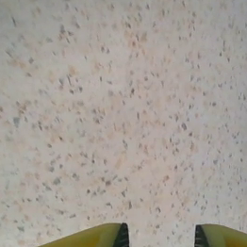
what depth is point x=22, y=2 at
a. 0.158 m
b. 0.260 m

a

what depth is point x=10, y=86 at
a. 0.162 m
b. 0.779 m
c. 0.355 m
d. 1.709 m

a

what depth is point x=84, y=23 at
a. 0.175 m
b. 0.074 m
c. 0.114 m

a

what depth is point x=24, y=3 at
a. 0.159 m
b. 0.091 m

a

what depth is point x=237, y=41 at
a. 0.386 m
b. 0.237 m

b

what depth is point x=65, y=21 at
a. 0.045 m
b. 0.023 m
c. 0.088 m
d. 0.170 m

d

